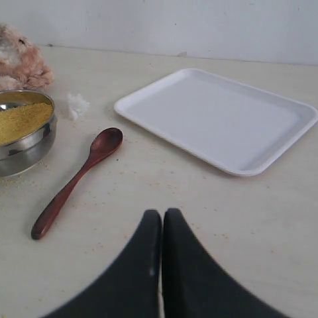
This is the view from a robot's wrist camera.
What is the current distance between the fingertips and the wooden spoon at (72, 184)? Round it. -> 27 cm.
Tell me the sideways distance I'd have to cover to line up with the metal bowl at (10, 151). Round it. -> Left 16 cm.
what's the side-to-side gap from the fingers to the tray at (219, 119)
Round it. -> Right 9 cm.
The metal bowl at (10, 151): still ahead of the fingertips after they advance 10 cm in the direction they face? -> Yes.
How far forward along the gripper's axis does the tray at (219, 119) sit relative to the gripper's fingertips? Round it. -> 36 cm.
